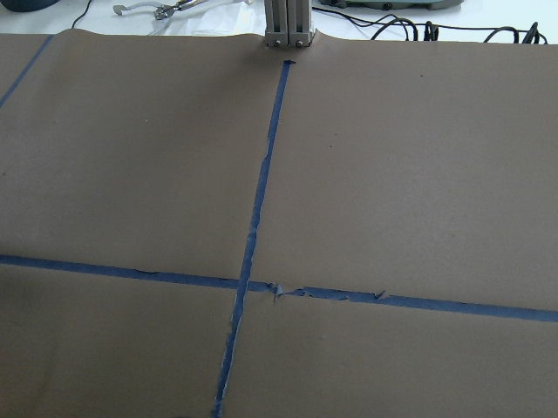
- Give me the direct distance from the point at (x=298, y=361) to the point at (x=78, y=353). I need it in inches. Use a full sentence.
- Measured in 3D, the distance from the point at (x=298, y=361) to the point at (x=78, y=353) is 7.8 inches.
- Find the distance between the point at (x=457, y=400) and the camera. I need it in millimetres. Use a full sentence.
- From the lens, the point at (x=457, y=400) is about 323 millimetres away.
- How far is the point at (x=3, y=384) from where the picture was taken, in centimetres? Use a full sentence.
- Seen from the camera, the point at (x=3, y=384) lies at a depth of 35.3 centimetres.
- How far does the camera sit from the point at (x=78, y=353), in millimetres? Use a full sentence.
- The z-distance from the camera to the point at (x=78, y=353) is 365 millimetres.
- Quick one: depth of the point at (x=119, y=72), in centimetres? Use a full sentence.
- From where the picture was taken, the point at (x=119, y=72) is about 59.3 centimetres away.
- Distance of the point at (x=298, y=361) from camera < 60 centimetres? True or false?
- true
